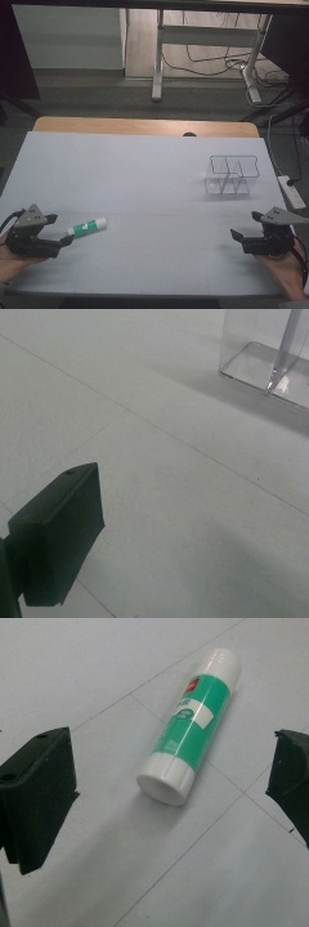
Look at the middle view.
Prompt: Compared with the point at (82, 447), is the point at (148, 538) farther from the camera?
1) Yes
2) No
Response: 2

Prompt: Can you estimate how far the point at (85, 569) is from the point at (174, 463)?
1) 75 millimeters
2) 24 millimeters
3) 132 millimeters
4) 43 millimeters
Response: 1

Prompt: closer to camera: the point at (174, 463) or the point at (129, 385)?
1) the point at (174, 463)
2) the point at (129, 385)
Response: 1

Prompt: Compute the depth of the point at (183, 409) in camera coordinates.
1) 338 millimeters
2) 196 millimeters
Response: 2

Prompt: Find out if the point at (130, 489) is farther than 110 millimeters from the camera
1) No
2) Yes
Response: 2

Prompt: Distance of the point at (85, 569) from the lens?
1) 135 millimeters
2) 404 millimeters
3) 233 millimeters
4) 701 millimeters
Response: 1

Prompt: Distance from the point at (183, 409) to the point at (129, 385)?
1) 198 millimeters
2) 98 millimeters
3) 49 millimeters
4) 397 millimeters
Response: 3

